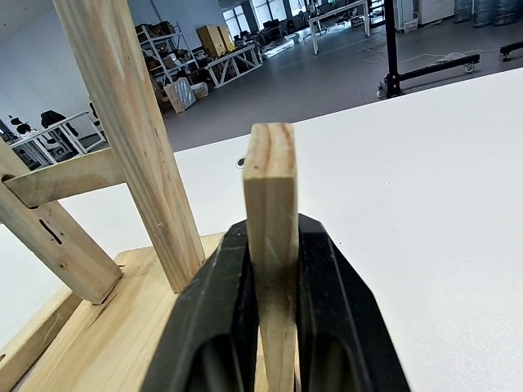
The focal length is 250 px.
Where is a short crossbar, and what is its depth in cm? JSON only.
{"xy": [271, 175], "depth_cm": 5.7}
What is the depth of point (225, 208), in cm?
33.1
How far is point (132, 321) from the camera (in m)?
0.195
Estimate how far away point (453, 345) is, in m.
0.138
